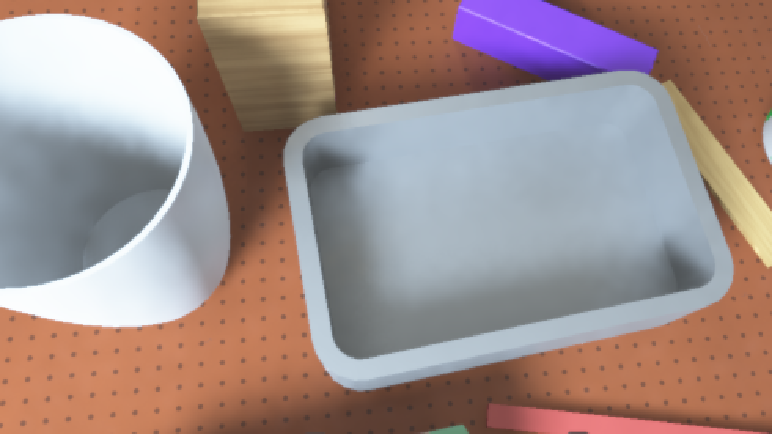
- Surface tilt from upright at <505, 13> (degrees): 90
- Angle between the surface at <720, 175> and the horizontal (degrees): 0
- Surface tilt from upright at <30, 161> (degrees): 6
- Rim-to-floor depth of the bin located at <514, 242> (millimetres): 41
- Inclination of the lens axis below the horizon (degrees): 70
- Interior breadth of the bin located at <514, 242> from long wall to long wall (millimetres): 107
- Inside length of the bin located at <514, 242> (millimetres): 177
